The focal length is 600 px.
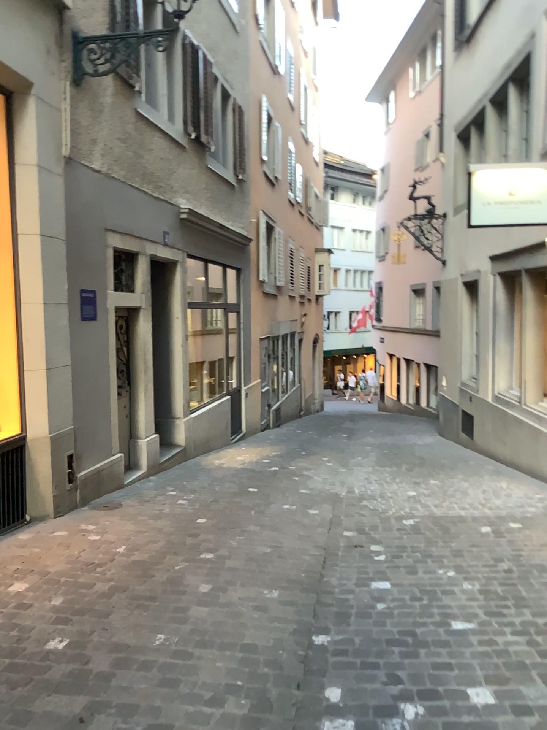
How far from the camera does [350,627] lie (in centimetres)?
299

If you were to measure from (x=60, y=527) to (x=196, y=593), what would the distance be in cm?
164

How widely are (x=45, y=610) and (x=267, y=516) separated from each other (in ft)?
7.25

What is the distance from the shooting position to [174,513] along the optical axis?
16.2ft

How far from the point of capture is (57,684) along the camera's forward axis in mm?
2414

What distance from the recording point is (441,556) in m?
4.00

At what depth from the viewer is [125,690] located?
2385 millimetres

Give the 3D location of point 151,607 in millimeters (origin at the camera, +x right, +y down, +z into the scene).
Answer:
(-631, 1302, 3141)

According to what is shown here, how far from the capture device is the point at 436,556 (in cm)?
400

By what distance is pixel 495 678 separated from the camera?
8.20 feet

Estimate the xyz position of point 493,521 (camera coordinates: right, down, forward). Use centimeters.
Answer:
(174, 130, 476)

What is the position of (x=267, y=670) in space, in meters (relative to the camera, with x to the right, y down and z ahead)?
(-0.02, 1.33, 2.57)

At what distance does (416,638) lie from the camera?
9.38 ft

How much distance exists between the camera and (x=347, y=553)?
13.5ft
